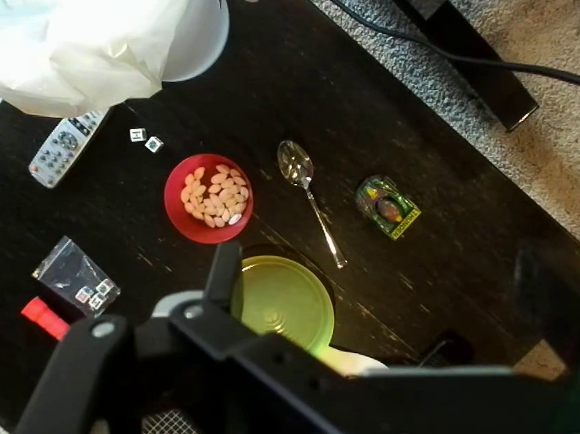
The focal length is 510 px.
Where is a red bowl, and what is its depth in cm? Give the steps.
Location: (190, 227)
Endpoints: (170, 175), (247, 221)
Apparent size = √((247 - 170)² + (221 - 175)²) = 90 px
Real size ≈ 12.6 cm
Distance from the camera = focal length · real size / apparent size = 510 · 12.6 / 90 = 71.4 cm
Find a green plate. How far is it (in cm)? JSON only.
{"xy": [279, 292], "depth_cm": 73.2}
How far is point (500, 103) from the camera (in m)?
0.935
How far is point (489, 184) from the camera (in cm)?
68.5
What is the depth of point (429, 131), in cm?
68.2
